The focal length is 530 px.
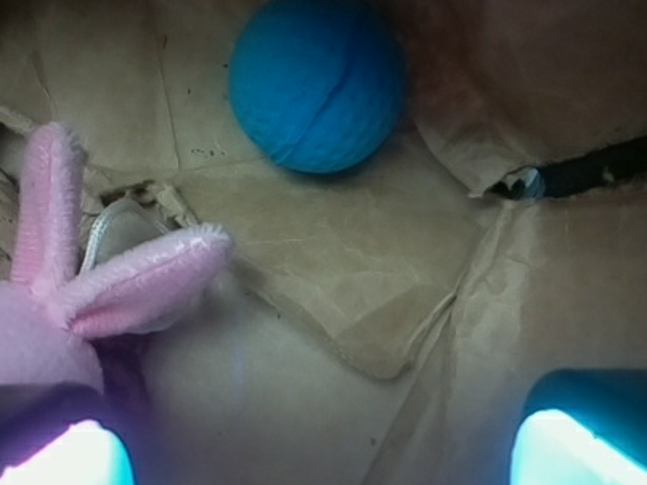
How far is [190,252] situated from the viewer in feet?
0.283

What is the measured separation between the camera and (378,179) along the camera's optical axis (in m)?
0.134

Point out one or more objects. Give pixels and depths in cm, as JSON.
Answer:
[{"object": "blue ball", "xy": [315, 81], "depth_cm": 10.8}]

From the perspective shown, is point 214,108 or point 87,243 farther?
point 214,108

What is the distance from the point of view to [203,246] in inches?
3.41

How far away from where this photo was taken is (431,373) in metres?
0.125

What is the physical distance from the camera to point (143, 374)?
0.387 ft

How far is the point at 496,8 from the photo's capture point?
0.091 metres

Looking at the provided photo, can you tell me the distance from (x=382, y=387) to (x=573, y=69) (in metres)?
0.078

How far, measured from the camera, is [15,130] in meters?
0.114

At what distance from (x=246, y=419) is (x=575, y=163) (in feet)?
0.292

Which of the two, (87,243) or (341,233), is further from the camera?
(341,233)

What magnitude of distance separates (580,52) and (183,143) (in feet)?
0.292

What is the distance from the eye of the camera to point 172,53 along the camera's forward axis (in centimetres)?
13.4

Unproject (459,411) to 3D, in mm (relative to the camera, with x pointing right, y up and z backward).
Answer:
(31, -39, -121)

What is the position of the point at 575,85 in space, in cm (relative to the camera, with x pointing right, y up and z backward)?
(4.5, 2.8, -9.3)

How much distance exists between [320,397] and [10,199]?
8.2 centimetres
